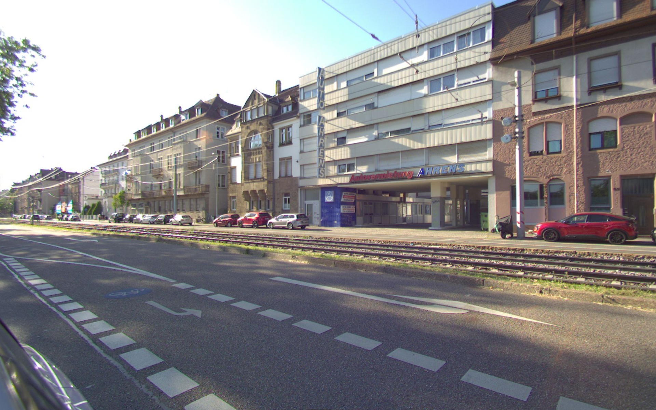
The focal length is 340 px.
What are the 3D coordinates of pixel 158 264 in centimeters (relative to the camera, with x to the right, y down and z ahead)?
(-436, 158, 906)

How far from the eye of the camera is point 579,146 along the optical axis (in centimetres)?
2077

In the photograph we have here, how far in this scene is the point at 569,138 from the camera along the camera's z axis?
21.1 m

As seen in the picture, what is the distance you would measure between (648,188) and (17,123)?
162 ft

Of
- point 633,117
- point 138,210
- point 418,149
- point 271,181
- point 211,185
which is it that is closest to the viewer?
point 633,117

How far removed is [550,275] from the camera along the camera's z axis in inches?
333

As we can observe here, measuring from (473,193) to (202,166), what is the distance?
3754 centimetres

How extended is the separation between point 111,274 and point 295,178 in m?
30.0

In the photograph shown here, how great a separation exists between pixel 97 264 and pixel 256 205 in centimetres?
3278

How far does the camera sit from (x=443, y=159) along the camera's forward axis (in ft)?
87.2

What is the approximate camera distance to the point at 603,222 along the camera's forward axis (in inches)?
650

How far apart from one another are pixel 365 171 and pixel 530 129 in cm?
1336

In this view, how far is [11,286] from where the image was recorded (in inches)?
265

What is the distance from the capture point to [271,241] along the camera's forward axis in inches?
726

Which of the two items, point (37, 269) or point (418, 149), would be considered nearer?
point (37, 269)

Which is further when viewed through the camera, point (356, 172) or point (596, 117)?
point (356, 172)

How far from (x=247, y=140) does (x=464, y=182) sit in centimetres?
2587

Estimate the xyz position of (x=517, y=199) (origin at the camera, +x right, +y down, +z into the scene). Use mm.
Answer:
(13499, -270, 23639)

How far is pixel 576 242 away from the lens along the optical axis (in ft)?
56.5

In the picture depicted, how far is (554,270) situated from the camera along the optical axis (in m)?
8.61

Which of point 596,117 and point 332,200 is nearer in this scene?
point 596,117

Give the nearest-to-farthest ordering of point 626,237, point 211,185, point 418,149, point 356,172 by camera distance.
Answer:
point 626,237 → point 418,149 → point 356,172 → point 211,185

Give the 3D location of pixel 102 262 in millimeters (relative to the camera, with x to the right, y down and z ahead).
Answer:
(-6117, 1592, 9467)
